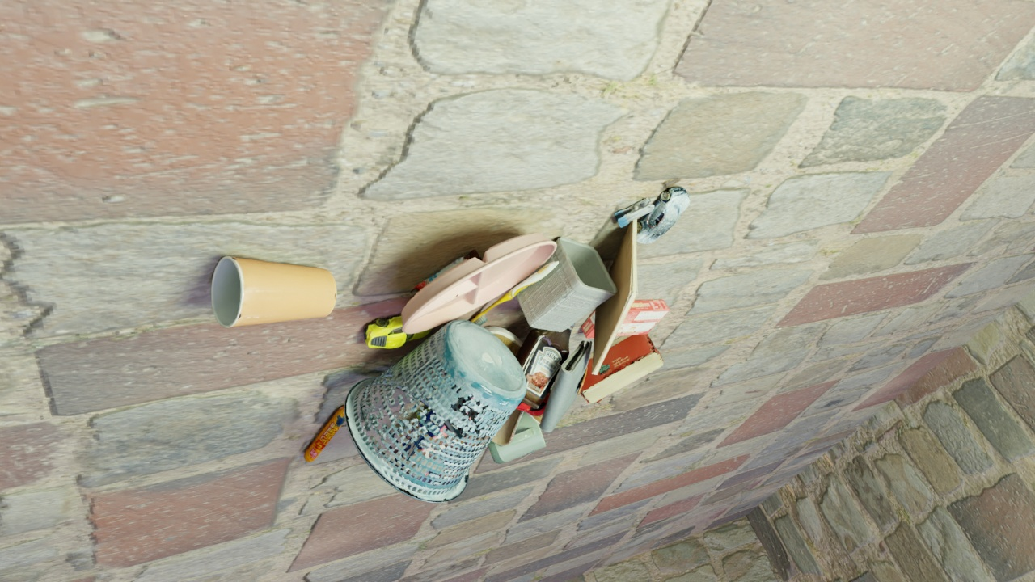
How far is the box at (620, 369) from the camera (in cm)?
141.3
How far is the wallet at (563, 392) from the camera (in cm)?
117.9
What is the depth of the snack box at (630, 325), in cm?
131.2
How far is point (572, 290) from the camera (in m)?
1.03
